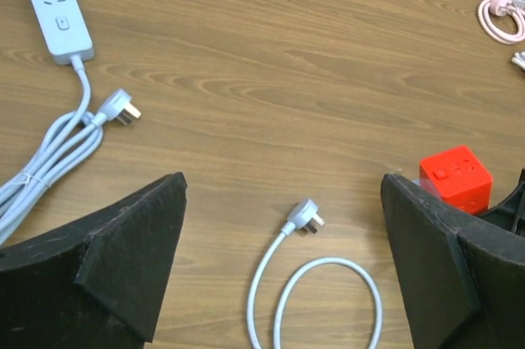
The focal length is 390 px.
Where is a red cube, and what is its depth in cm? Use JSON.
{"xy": [453, 175], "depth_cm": 43.4}
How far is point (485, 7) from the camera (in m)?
0.71
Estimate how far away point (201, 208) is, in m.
0.44
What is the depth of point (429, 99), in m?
0.60
